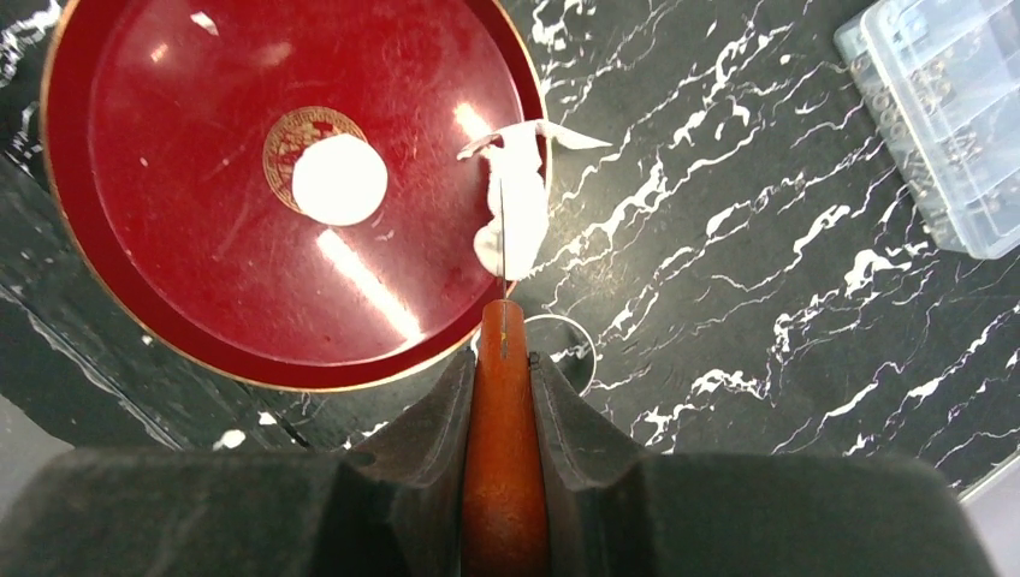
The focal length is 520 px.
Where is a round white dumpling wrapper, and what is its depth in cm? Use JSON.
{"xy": [342, 174], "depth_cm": 34.2}
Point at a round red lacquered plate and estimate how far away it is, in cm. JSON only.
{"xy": [196, 87], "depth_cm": 32.6}
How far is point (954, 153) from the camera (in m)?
0.353
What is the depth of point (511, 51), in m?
0.334
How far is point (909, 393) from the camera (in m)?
0.434
